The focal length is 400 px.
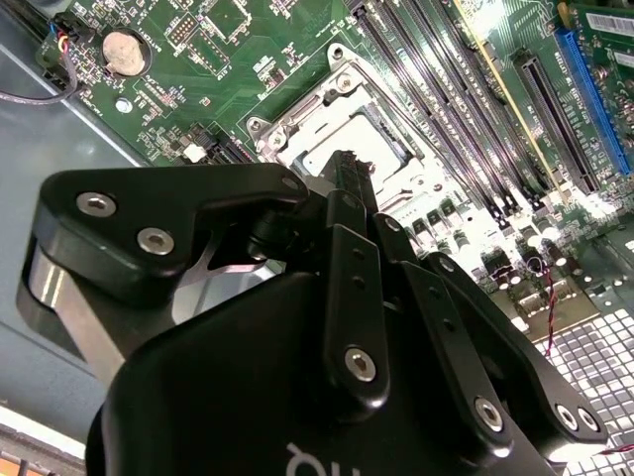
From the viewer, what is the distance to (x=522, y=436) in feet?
0.264

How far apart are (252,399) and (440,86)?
0.180 meters

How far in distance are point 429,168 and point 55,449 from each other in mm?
202

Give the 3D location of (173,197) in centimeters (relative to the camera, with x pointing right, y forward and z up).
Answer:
(-3.2, 8.9, 0.9)

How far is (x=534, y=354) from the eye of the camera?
0.338 ft

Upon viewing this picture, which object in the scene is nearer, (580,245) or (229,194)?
(229,194)

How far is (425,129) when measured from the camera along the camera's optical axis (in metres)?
0.208

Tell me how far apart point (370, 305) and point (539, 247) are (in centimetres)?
21.3

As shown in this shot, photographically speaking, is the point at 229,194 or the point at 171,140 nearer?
the point at 229,194

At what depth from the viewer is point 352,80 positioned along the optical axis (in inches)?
7.50

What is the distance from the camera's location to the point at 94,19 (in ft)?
0.601

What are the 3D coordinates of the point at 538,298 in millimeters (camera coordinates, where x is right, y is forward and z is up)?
(147, 256, -41)

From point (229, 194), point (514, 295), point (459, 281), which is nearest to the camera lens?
point (229, 194)

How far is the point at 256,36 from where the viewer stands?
18.5 centimetres

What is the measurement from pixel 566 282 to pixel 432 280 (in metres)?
0.208

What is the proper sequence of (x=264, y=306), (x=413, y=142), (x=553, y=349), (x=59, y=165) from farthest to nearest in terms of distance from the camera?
(x=553, y=349) > (x=413, y=142) > (x=59, y=165) > (x=264, y=306)

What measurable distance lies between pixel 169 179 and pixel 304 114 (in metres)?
0.120

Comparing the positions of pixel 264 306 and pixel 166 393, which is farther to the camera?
pixel 264 306

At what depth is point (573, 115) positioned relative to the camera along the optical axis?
0.203 meters

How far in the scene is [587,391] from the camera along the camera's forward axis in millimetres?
214

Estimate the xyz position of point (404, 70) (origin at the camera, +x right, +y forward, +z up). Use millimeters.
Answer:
(44, 190, 80)

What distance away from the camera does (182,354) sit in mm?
62

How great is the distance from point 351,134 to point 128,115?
11.9 cm
